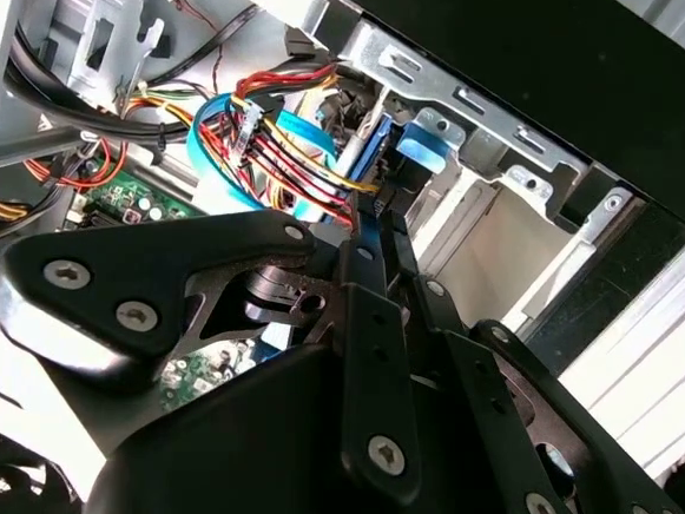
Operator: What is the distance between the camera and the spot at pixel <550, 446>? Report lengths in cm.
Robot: 10.4
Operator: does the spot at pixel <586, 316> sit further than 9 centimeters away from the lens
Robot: Yes.
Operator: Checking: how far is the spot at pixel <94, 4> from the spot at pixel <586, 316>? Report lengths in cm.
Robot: 27.0
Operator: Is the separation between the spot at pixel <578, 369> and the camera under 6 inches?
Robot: No.
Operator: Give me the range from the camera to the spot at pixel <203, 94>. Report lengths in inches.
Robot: 11.4
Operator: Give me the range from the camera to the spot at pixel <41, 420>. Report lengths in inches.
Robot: 2.7
